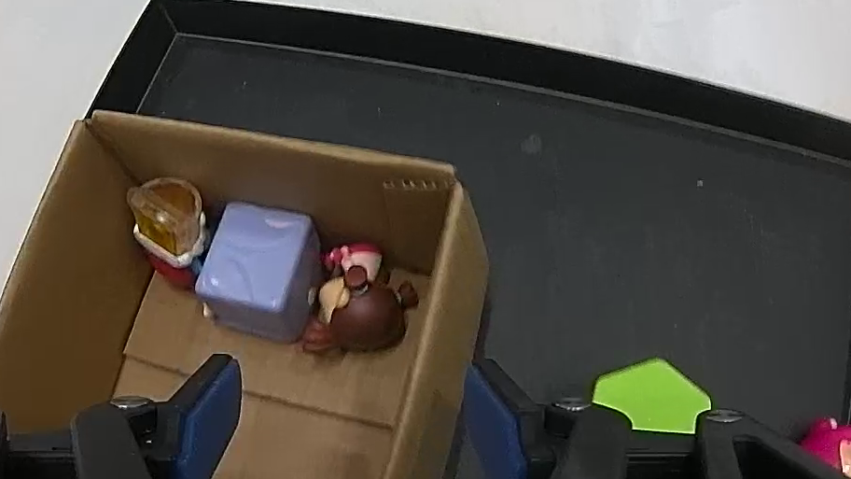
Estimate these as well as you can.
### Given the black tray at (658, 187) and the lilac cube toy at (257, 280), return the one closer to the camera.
The lilac cube toy

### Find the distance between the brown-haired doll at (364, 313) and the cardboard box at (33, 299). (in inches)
5.2 inches

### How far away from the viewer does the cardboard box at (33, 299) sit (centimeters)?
24.9 centimeters

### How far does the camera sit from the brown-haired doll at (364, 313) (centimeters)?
28.1 centimeters

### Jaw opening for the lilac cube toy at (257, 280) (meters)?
0.049 meters

